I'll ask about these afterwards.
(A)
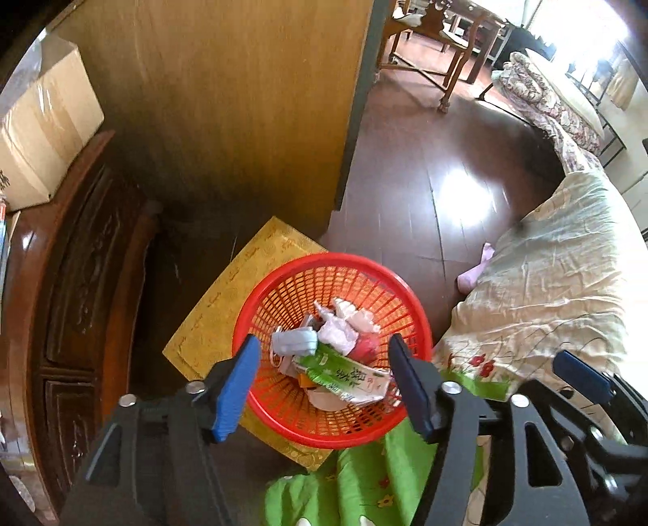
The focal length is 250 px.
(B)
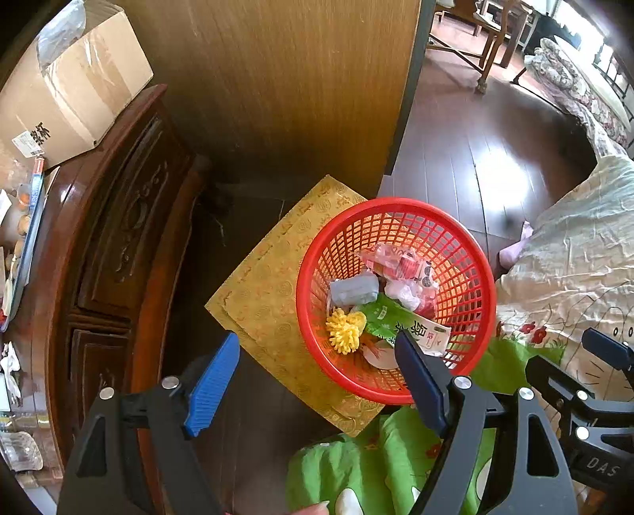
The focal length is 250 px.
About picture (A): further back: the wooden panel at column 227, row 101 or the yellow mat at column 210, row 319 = yellow mat
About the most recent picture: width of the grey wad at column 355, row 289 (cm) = 4
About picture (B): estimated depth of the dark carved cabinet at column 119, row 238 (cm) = 28
